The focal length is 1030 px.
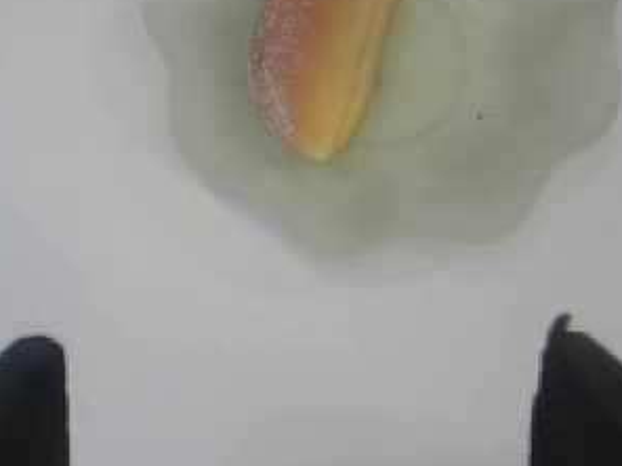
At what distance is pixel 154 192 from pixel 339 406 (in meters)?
0.135

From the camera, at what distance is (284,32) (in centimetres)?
45.7

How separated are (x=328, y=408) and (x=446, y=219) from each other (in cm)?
10.3

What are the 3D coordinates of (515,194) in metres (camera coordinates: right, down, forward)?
(0.091, -0.018, 0.462)

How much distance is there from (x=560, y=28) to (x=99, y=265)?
0.814 feet

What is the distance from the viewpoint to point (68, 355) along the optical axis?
1.603 ft

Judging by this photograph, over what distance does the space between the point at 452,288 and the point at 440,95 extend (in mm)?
97

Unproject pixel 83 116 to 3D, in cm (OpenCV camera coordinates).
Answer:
(-11.4, -5.8, 51.2)

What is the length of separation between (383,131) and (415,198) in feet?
0.146

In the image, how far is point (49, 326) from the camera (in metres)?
0.491

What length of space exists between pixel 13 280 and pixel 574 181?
27.6 centimetres

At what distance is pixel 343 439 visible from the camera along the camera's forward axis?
48.4 centimetres

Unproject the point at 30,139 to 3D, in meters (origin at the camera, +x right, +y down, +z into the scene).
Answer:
(-0.140, -0.046, 0.509)

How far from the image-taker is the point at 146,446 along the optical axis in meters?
0.481

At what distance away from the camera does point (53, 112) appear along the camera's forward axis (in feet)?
1.679

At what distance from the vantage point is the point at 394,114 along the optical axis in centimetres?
51.2

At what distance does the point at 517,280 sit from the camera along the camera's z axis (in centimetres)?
50.1

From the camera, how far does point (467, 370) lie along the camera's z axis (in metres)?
0.492
